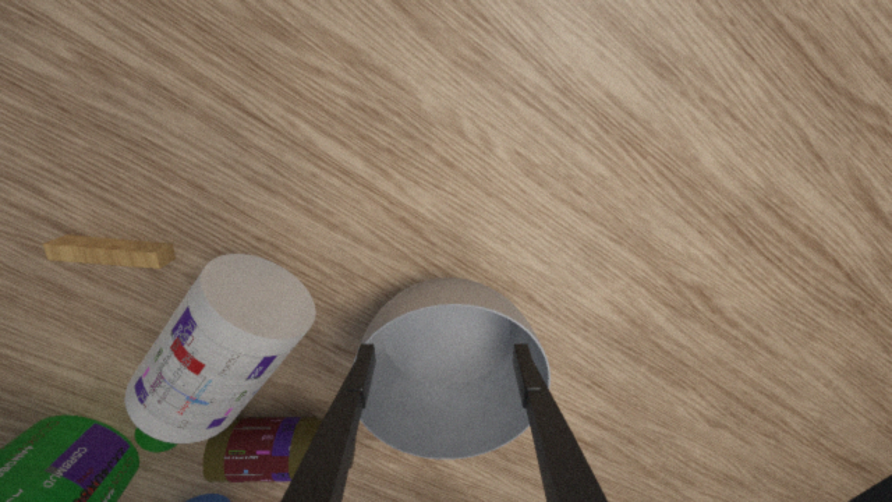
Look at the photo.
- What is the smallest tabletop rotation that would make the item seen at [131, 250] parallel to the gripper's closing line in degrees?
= 6
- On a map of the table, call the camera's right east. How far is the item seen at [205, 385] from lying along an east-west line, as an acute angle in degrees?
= 50
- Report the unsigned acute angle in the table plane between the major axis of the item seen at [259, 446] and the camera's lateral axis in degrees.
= 2
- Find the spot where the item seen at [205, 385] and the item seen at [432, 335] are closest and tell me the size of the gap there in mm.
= 32
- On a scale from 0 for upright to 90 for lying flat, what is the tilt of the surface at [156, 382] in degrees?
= 61
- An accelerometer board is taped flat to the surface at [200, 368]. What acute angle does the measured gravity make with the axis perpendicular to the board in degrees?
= 4
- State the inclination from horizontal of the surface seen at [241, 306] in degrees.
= 90
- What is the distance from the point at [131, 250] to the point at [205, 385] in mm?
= 99
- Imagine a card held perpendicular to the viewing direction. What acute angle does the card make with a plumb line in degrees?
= 67
